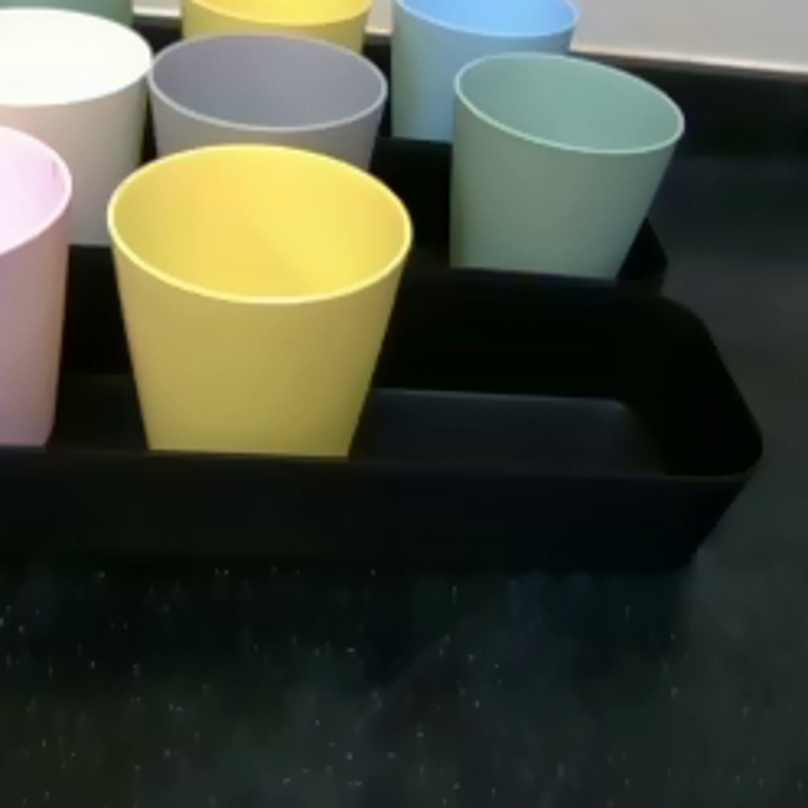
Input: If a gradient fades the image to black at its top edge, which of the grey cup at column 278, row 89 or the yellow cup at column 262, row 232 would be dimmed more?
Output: the grey cup
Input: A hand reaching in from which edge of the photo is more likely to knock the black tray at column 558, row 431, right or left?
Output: right
